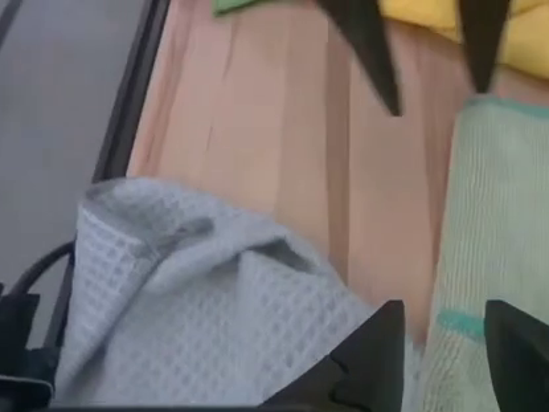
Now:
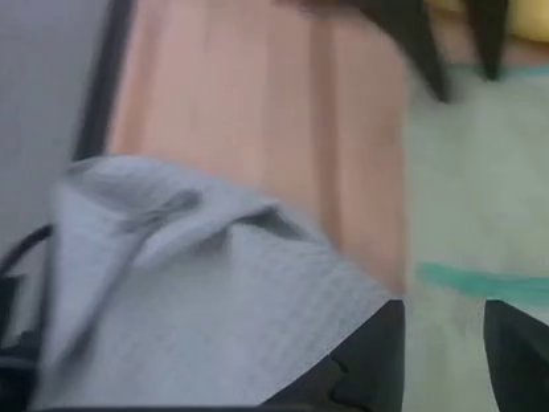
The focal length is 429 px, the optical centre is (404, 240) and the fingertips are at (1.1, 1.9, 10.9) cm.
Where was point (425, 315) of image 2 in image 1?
[443, 363]
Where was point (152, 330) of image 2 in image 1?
[162, 352]
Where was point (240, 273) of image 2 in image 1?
[249, 301]
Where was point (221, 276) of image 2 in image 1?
[230, 303]
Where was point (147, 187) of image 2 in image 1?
[164, 211]
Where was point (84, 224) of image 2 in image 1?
[101, 245]
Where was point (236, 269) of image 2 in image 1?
[245, 297]
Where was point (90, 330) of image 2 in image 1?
[102, 349]
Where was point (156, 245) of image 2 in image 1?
[170, 269]
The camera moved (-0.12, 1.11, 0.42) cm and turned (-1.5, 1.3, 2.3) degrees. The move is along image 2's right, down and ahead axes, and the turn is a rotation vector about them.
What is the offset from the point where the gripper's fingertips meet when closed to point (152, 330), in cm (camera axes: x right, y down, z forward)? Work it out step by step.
Same point in image 1: (162, 352)
Lens distortion: small
With the camera's turn undone = (162, 352) rotated by (1.5, -1.3, -2.3) degrees = (155, 351)
Shift in y = 351 - 330 = 21 px
Pixels from centre = 351 - 240 = 111 px
Depth = (focal length * move down - pixels from centre * move ahead) / shift = (429 * 1.11 - 111 * 0.42) / 21 = (476.19 - 46.62) / 21 = 429.57 / 21 = 20.5 cm
Right of the camera = (x - centre x) * depth / focal length = (152 - 404) * 20.5 / 429 = -12.0 cm
Down from the camera = (y - centre y) * depth / focal length = (330 - 240) * 20.5 / 429 = 4.3 cm
From the fingertips = (right, down, depth) - fingertips = (-12.0, 4.3, 20.5) - (1.1, 1.9, 10.9) = (-13.1, 2.4, 9.6) cm
Between the fingers? no
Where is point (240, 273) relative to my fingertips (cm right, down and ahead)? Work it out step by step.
Same point in image 1: (249, 301)
Lens distortion: small
With the camera's turn undone = (249, 301) rotated by (1.5, -1.3, -2.3) degrees = (241, 296)
Shift in y = 296 - 273 = 23 px
Pixels from centre = 296 - 240 = 56 px
Depth = (focal length * move down - pixels from centre * move ahead) / shift = (429 * 1.11 - 56 * 0.42) / 23 = (476.19 - 23.52) / 23 = 452.67 / 23 = 19.7 cm
Right of the camera = (x - centre x) * depth / focal length = (240 - 404) * 19.7 / 429 = -7.5 cm
Down from the camera = (y - centre y) * depth / focal length = (273 - 240) * 19.7 / 429 = 1.5 cm
From the fingertips = (right, down, depth) - fingertips = (-7.5, 1.5, 19.7) - (1.1, 1.9, 10.9) = (-8.6, -0.4, 8.8) cm
Between the fingers? no
